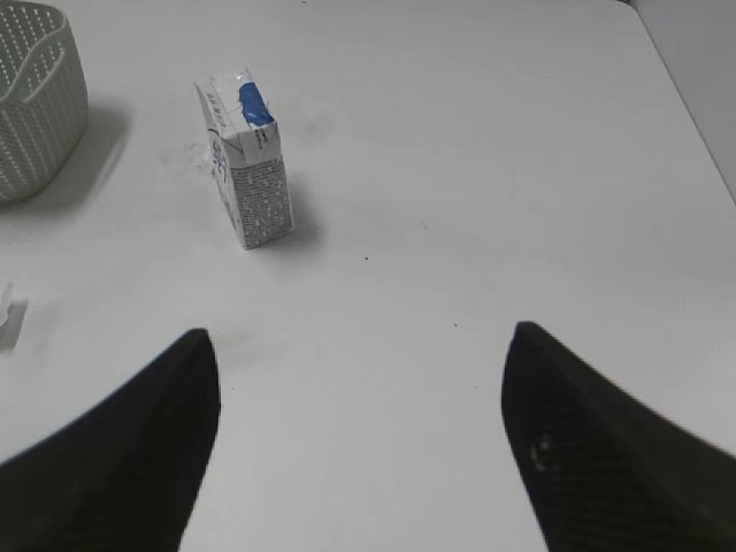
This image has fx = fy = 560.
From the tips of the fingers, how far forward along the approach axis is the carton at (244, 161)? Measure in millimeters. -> 234 millimeters ahead.
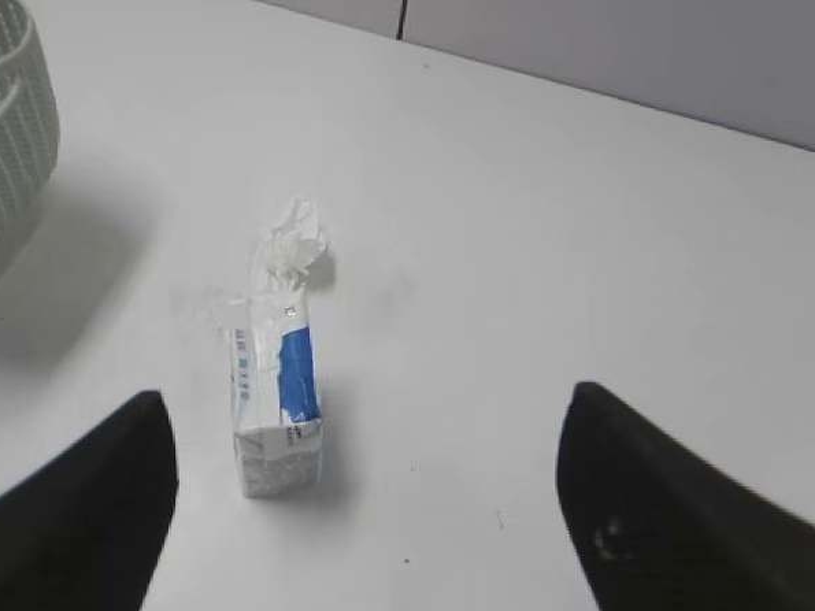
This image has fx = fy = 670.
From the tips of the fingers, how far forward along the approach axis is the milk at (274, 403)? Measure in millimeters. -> 127 millimeters ahead.
